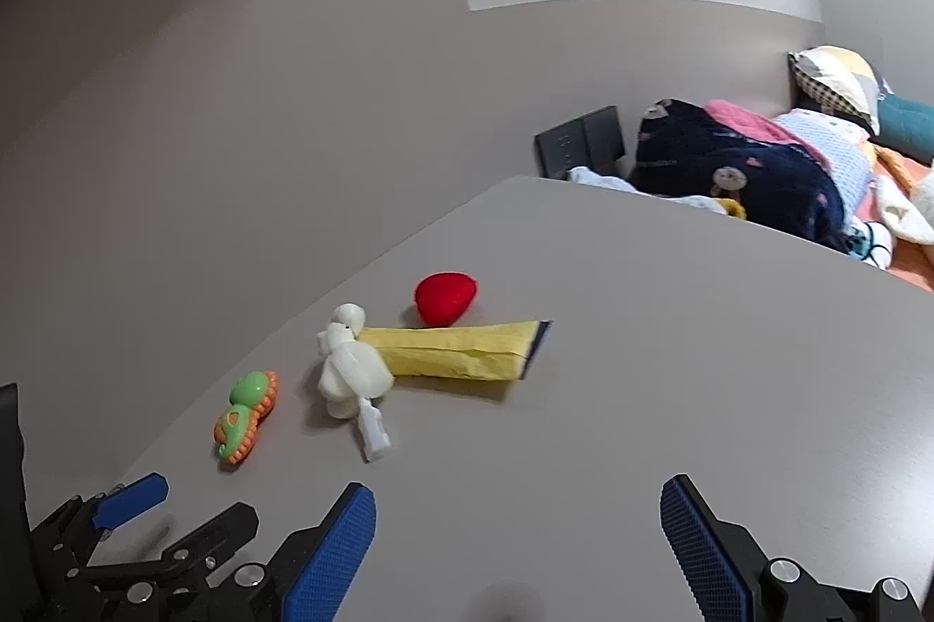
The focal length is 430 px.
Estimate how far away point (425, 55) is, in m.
0.338
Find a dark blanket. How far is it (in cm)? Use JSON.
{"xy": [685, 153], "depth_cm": 48.4}
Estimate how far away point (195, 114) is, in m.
0.223
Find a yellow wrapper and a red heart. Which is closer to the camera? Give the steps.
Yellow wrapper: pixel (487, 351), depth ~ 24.3 cm
Red heart: pixel (445, 294), depth ~ 29.3 cm
Compare the depths: 24.3 < 29.3
Closer to the camera: yellow wrapper
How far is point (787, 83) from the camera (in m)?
1.048
